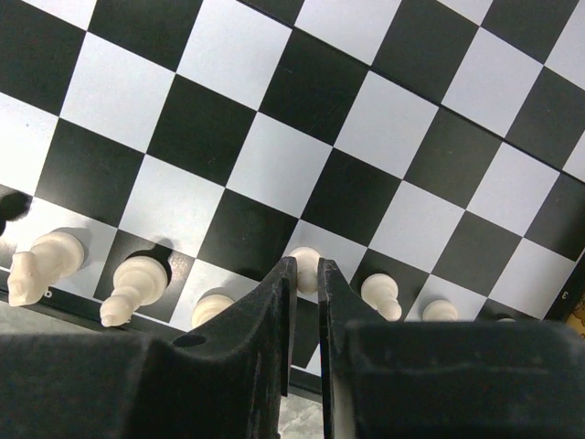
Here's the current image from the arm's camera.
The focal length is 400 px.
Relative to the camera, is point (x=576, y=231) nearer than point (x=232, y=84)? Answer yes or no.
No

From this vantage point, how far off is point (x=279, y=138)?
Roughly 15.3 centimetres.

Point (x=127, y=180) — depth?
It's about 15.5 centimetres away.

